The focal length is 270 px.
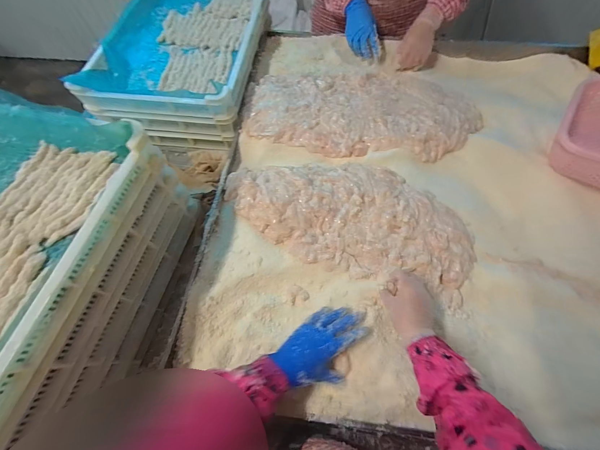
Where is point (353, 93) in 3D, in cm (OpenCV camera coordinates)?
(14.6, -35.6, 74.0)

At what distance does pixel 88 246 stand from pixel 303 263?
1.134 ft

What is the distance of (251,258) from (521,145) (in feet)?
2.425

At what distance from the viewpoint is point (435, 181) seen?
66.5 cm

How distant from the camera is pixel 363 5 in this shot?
0.791 meters

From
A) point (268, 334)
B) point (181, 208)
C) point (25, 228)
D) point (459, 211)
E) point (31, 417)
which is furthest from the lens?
point (459, 211)

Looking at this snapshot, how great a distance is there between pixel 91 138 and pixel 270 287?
0.397m

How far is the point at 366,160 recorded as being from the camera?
0.662 m

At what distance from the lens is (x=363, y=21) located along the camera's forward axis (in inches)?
31.21

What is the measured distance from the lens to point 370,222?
56.8 centimetres

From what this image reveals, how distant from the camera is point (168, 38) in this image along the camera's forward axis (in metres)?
0.802

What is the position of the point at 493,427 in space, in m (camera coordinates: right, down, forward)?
(0.217, 0.227, 0.307)

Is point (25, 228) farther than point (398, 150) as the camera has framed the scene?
No

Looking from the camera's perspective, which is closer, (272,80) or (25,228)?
(25,228)

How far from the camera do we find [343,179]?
0.610 metres

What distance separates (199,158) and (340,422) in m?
0.665

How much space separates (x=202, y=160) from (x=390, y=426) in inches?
27.62

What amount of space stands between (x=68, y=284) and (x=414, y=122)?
756 millimetres

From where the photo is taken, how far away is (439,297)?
54.1 cm

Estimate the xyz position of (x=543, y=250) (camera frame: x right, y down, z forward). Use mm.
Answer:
(541, 57, 608)

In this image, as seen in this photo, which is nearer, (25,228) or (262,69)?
(25,228)

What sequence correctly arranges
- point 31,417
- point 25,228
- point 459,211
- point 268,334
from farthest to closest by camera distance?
point 459,211 > point 268,334 > point 25,228 > point 31,417

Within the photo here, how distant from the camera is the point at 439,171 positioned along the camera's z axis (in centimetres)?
67.6
